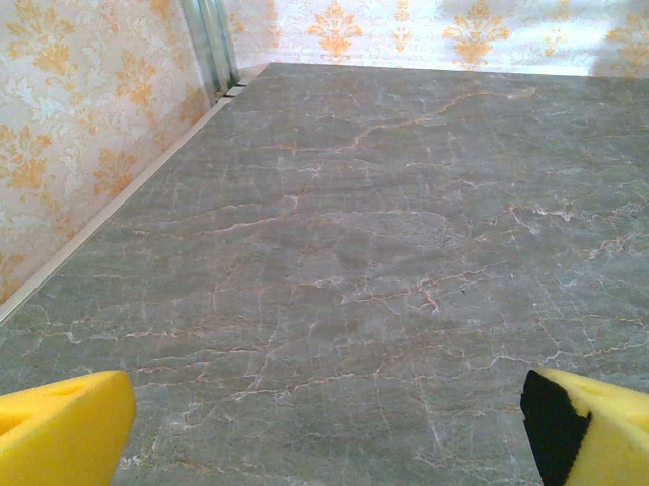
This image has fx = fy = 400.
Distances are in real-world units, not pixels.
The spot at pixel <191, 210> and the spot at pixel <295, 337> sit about 5 inches from each other.
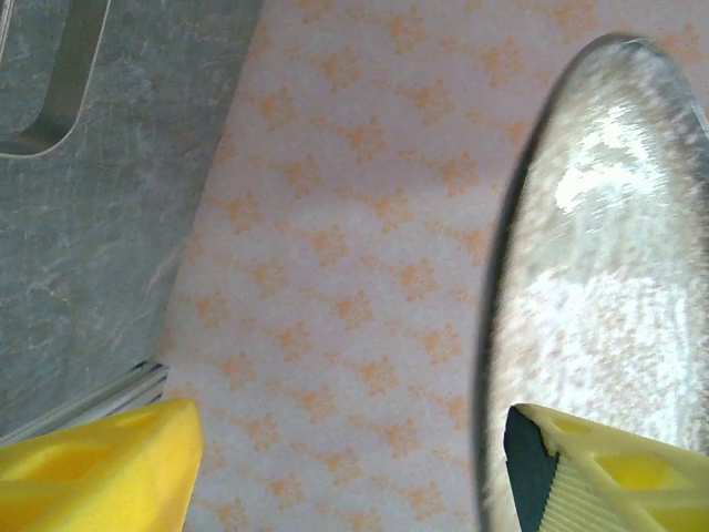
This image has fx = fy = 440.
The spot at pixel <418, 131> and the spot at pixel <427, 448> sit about 17 inches from each other.
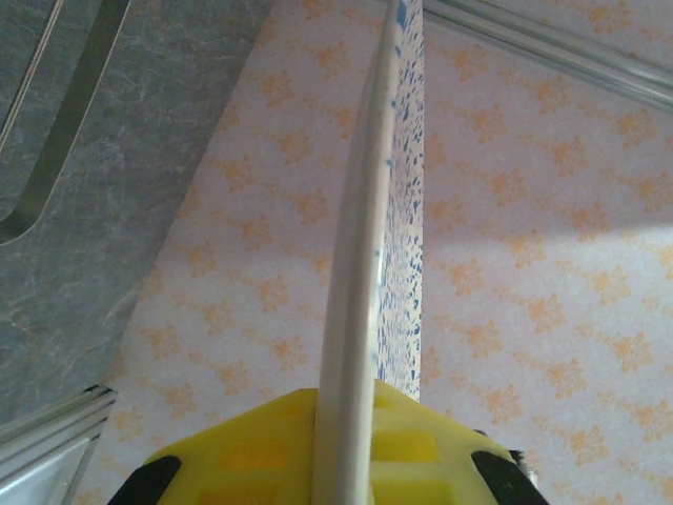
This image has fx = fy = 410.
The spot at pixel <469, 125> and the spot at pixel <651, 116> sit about 10 inches from each other.
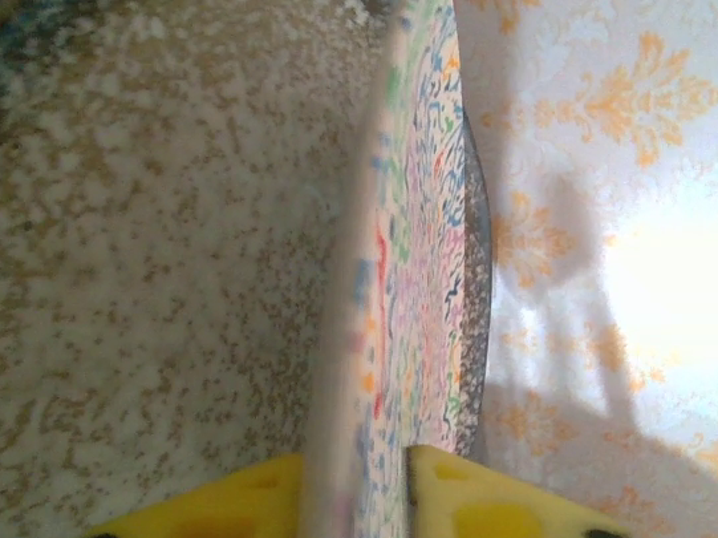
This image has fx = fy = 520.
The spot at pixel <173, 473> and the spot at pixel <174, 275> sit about 2 inches from each other.
